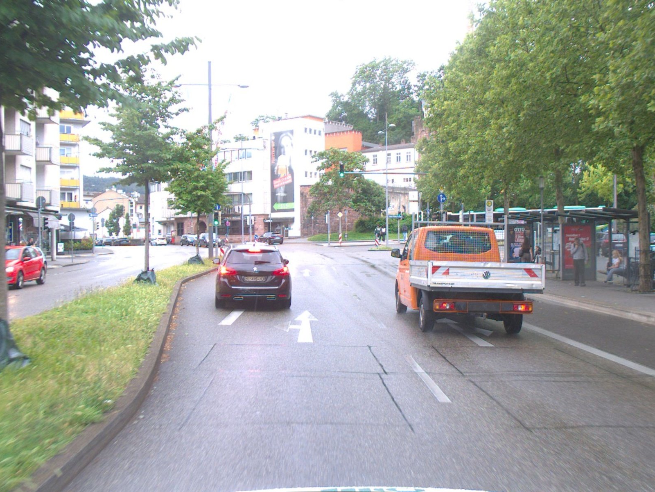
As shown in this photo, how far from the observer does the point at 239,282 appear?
566 inches

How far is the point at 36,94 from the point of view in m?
7.45

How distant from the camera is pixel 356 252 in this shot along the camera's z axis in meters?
54.6

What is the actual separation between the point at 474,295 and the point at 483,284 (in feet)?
7.47

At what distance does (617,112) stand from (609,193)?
48.5 meters

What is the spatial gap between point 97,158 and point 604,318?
13.5 m

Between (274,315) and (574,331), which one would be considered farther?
(274,315)

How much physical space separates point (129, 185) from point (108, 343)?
34.2ft

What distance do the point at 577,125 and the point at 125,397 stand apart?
20.3 meters

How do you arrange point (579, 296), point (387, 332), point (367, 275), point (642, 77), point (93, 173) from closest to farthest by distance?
point (387, 332), point (642, 77), point (93, 173), point (579, 296), point (367, 275)

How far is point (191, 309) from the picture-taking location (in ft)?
50.4

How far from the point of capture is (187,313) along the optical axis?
576 inches

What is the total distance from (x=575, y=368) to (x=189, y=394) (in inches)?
195

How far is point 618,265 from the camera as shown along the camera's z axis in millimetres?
25163

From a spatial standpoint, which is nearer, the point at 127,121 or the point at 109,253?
the point at 127,121

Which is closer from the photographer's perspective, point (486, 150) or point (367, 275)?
point (486, 150)

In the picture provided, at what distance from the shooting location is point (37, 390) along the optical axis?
19.2 feet

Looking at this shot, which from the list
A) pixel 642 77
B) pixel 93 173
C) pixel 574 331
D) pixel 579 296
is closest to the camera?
pixel 574 331

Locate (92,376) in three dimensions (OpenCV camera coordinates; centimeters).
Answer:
(-235, 124, 665)

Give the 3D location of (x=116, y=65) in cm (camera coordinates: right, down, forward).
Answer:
(-237, -194, 749)

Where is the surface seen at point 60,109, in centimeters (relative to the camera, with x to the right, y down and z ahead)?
(-308, -150, 766)

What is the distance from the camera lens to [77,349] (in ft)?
26.6

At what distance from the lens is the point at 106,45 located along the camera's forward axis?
6.75m
